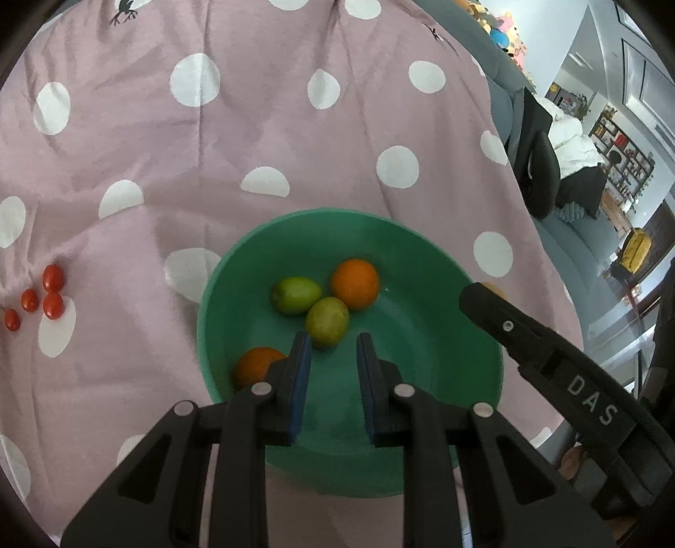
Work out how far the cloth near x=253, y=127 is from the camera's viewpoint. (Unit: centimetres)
30.3 cm
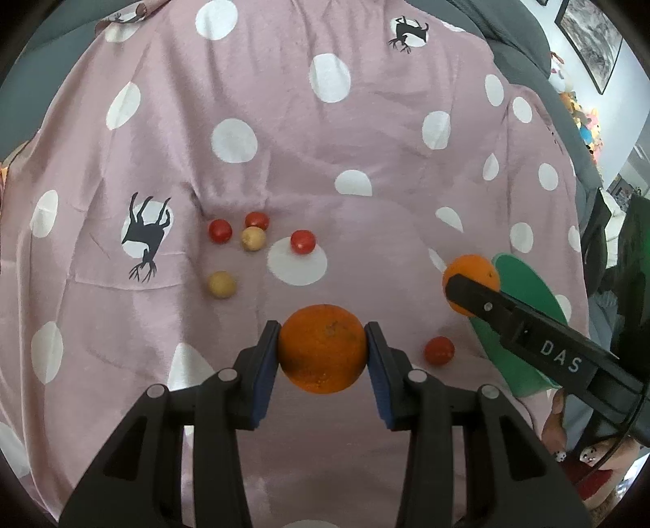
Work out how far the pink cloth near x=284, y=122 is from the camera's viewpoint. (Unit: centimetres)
30.8 cm
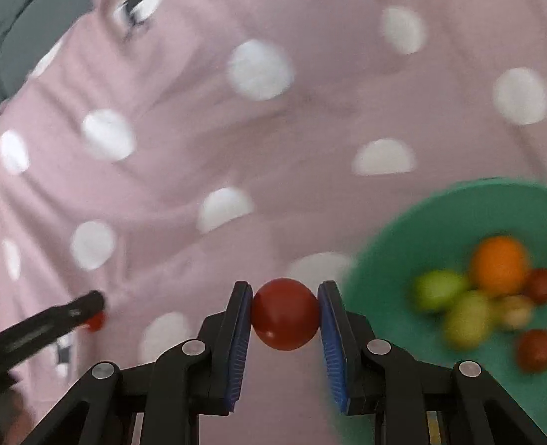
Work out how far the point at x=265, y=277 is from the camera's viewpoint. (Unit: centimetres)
26.8 cm
